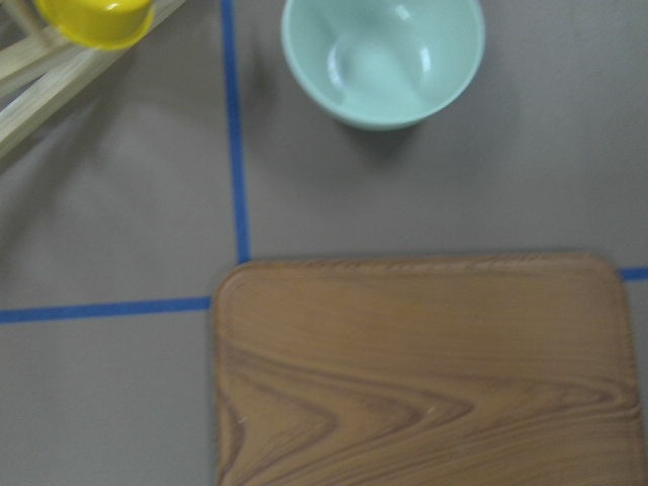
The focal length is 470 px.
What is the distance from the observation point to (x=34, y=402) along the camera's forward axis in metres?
0.338

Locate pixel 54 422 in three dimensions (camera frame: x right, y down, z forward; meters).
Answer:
(-0.194, 0.127, 0.336)

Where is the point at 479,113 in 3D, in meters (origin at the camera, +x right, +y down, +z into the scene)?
(0.120, -0.103, 0.367)

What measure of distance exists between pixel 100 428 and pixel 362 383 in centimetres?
19.0

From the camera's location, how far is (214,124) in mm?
364

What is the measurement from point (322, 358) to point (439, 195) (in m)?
0.150

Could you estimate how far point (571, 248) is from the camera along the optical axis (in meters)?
0.354

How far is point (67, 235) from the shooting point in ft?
1.158

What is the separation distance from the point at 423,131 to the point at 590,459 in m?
0.261

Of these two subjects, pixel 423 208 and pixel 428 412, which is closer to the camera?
pixel 428 412

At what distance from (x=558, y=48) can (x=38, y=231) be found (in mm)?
427

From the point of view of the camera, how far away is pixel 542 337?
0.331 meters

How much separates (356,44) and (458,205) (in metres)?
0.145

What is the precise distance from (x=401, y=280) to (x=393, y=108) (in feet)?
0.425

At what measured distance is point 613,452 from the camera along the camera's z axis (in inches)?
12.65

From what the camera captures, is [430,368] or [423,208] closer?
[430,368]

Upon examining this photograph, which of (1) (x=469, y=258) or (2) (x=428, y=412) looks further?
(1) (x=469, y=258)

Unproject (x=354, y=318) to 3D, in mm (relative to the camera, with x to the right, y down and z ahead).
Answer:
(22, 52, 337)

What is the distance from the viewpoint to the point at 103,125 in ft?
1.194

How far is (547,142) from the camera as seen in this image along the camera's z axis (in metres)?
0.364

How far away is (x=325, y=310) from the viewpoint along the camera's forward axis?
338mm
